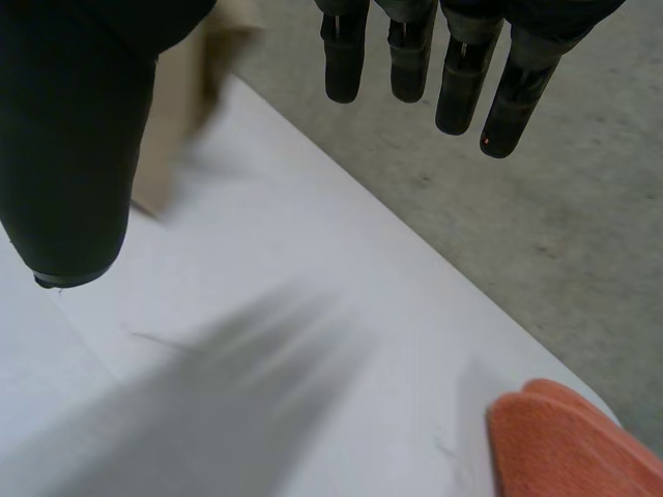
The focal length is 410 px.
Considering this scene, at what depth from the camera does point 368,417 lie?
279mm

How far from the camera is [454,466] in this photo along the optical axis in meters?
0.293

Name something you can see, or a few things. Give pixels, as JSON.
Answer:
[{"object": "tan garment", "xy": [175, 104]}]

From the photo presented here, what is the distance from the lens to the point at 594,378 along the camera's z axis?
0.602 metres

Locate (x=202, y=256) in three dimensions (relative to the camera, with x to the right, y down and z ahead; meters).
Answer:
(-0.095, 0.008, 0.309)

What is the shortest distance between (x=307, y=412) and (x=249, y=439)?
46 mm

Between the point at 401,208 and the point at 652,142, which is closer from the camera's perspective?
the point at 652,142

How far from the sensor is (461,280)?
24.87 inches

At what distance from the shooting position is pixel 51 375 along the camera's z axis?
0.184 m

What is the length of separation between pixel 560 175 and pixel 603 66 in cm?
14.5

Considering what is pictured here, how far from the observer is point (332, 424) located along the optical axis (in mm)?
257

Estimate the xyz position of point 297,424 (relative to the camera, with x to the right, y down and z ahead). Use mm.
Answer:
(-18, 107, 243)

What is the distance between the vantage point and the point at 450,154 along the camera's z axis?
2.068ft

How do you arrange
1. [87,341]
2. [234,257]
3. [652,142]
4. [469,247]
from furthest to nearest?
[469,247] → [652,142] → [234,257] → [87,341]

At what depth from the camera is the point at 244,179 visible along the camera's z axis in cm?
44.8

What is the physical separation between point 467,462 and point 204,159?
365 millimetres

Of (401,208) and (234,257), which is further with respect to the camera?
(401,208)

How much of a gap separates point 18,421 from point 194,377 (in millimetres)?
80
